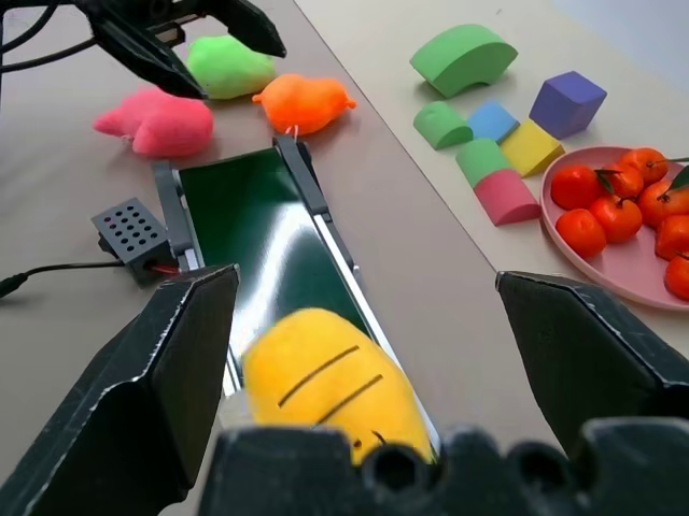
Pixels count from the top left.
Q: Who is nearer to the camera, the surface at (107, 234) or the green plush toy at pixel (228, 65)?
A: The surface at (107, 234).
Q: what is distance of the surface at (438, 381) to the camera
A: 290 mm.
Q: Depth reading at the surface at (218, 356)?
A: 85 mm.
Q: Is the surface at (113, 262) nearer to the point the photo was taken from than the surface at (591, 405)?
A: No.
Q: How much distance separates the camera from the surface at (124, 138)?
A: 386 mm.
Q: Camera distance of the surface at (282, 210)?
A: 304 mm.
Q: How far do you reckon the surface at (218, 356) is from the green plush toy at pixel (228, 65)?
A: 429 mm.
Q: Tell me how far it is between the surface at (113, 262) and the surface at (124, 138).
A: 139 mm.
